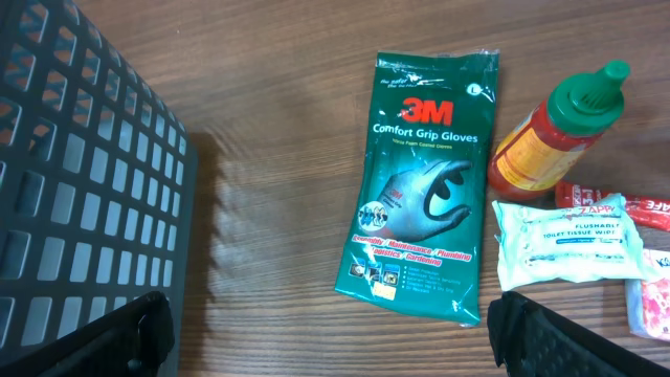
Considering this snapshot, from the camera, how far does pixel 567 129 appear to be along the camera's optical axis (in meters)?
0.223

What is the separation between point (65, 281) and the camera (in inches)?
8.80

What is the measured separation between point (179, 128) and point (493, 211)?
355 mm

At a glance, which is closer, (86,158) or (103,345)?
(103,345)

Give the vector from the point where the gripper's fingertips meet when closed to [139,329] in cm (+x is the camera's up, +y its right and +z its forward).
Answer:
(0.0, -4.6, -1.4)

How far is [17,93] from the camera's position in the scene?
19.9 cm

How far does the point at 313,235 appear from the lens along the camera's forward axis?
0.379m

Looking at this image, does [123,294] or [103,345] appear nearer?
[103,345]

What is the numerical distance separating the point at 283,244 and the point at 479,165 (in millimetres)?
228

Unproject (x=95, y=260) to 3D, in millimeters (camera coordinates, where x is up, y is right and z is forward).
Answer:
(-53, -179, 251)

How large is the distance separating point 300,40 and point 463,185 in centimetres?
29.4

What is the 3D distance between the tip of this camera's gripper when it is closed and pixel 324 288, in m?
0.274

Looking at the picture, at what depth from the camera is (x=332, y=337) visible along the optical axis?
34.3 centimetres

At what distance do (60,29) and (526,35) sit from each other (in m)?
0.462

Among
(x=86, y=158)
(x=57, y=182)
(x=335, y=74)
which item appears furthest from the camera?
(x=335, y=74)

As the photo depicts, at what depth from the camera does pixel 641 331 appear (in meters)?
0.283

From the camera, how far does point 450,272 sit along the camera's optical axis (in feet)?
1.067

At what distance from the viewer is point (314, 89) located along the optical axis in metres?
0.438

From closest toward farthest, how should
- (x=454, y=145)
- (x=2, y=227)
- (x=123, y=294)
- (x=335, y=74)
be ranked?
(x=2, y=227) < (x=123, y=294) < (x=454, y=145) < (x=335, y=74)

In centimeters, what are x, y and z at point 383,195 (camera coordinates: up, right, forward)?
(-0.6, 5.0, 35.9)

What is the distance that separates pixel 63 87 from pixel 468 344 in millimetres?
391

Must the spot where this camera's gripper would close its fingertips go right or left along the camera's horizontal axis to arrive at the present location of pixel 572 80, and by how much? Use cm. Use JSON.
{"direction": "right", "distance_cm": 15.5}

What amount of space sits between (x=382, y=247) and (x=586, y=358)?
27.9cm

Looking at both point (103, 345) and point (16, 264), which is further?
point (16, 264)

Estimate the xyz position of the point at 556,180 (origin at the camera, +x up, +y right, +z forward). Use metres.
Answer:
(0.008, 0.193, 0.296)

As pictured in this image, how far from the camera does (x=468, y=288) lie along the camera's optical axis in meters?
0.319

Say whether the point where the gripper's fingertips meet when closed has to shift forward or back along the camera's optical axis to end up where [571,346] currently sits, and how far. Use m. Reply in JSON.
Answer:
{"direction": "back", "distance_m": 0.028}
